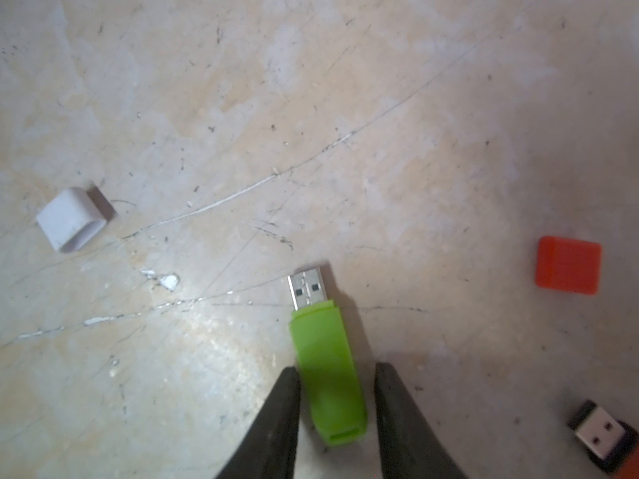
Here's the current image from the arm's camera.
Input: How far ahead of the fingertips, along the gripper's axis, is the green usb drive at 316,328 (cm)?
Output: 0.7 centimeters
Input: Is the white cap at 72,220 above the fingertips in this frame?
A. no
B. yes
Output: B
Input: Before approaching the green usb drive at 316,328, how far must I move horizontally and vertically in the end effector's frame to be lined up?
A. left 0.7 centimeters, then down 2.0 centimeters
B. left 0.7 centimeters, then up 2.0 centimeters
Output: B
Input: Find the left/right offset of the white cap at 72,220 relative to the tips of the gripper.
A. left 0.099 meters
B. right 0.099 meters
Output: A
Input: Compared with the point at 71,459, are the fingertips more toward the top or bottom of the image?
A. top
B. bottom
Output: A
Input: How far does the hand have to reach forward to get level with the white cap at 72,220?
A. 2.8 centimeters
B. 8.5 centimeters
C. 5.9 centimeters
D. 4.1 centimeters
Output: A
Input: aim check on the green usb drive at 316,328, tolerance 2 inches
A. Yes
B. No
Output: A
